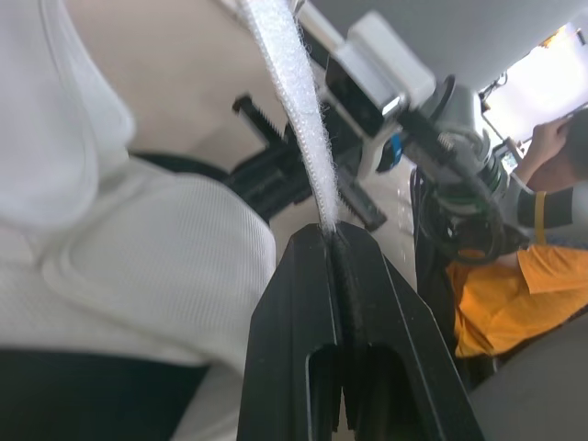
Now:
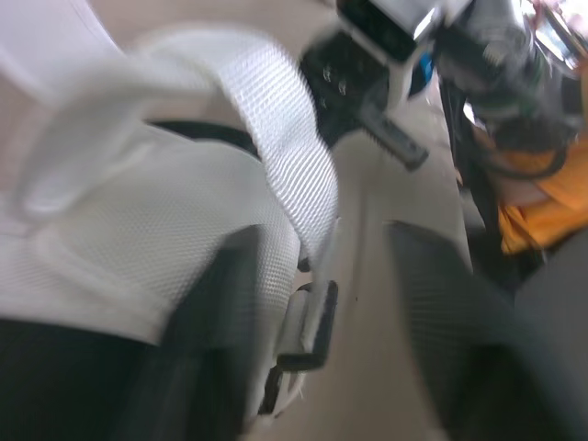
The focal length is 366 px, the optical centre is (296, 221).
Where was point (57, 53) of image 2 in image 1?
[83, 67]
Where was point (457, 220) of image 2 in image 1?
hidden
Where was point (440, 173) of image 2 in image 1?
[401, 254]
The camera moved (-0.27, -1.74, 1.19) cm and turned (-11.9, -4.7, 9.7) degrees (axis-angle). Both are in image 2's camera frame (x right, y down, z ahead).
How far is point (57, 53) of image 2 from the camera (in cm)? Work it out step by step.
Same point in image 1: (83, 67)
Lens distortion: small
With the camera's turn undone = (83, 67) rotated by (11.9, 4.7, -9.7) degrees = (72, 18)
Parallax in y = 18 - 53 = -35 px
Pixels from centre = 18 - 221 = -203 px
Depth = (focal length × move down - pixels from centre × move ahead) / parallax = (366 × (-1.74) - (-203) × 1.19) / (-35) = (-636.84 - (-241.57)) / (-35) = -395.27 / (-35) = 11.3 cm
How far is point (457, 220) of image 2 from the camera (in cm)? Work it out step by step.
Same point in image 1: hidden, so can't triangulate
Depth ≈ 32.0 cm
